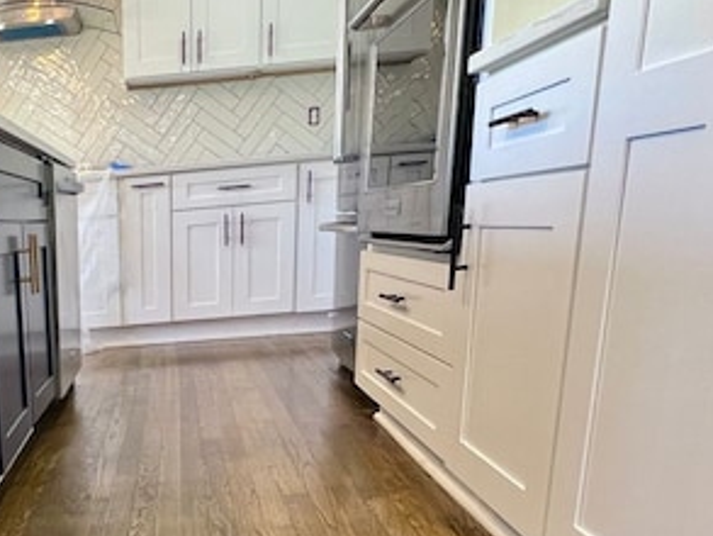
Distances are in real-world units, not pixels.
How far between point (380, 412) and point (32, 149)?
137cm

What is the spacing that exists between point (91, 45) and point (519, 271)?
3357mm

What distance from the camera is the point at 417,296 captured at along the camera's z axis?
5.57 ft

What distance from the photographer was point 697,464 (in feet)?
2.70

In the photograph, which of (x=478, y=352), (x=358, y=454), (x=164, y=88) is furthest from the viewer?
(x=164, y=88)

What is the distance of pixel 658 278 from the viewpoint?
0.92 metres

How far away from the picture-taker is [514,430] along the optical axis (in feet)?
4.01

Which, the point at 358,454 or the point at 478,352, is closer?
the point at 478,352

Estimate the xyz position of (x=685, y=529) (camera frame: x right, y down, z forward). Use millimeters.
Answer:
(422, 350, 829)

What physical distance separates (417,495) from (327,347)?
5.93 ft

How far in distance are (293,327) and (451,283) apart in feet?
7.21

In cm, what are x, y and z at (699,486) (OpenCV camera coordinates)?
(43, 29, 82)

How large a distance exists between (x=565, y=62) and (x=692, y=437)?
0.65m

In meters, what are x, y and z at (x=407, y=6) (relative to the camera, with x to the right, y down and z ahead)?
(0.12, -0.69, 1.82)

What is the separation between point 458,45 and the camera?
1491 millimetres

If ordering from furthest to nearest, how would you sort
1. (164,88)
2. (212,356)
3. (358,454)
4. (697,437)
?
(164,88) → (212,356) → (358,454) → (697,437)

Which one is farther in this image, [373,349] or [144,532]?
[373,349]

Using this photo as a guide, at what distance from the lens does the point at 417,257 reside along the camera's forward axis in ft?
5.59

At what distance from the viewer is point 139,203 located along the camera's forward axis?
323cm

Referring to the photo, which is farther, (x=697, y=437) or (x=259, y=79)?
(x=259, y=79)

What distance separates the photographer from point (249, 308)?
11.0ft

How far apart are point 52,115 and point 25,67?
321 millimetres

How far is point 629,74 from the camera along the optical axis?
1.00m
